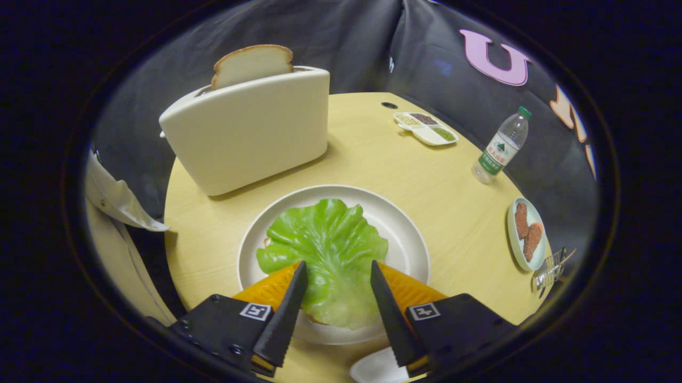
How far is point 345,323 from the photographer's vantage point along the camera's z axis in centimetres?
9.9

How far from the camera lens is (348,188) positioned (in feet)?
0.691

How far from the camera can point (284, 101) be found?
5.98 inches

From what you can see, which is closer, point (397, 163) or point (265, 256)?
point (265, 256)

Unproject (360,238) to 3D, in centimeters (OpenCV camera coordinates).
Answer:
(1.3, 4.1, 15.2)

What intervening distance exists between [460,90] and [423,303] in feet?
2.311

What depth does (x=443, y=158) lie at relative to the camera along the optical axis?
0.331 metres

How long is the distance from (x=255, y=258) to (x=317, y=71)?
0.252 m

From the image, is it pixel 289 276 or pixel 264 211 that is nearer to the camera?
pixel 289 276

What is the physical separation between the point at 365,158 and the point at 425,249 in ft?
0.664

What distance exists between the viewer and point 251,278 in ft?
0.490

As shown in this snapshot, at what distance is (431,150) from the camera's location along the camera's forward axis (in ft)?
1.118

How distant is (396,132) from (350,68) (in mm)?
513

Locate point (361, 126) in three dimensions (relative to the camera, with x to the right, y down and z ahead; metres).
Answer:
(0.036, -0.186, 0.364)

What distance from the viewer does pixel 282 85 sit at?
133mm

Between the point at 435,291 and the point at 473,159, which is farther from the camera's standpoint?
the point at 473,159

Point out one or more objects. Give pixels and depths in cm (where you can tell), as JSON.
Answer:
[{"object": "round wooden table", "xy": [457, 207], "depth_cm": 25.5}, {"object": "white dish", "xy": [375, 368]}, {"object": "green lettuce leaf", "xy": [324, 250], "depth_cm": 14.0}, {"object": "cream toaster", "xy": [250, 133], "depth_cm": 16.1}, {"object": "water bottle", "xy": [501, 146]}, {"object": "round white plate", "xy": [407, 234], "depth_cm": 19.2}]

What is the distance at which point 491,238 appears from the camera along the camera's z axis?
222 millimetres
